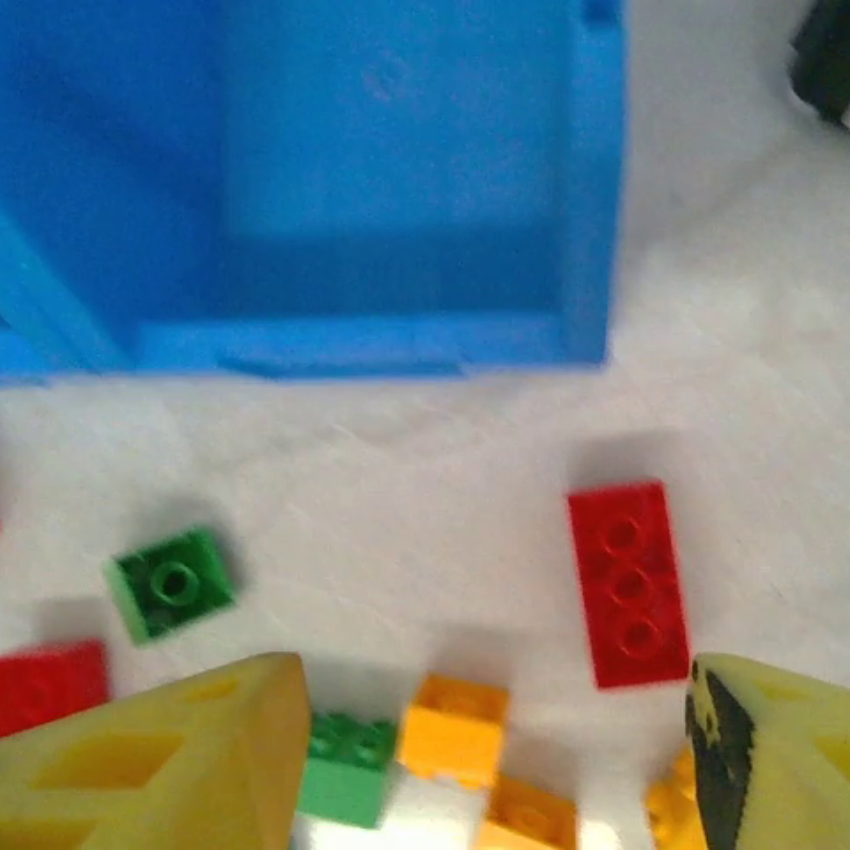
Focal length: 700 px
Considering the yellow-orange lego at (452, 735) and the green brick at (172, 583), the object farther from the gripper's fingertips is the green brick.
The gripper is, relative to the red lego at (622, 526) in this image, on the left.
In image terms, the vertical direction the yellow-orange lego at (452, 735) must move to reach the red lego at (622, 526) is up.
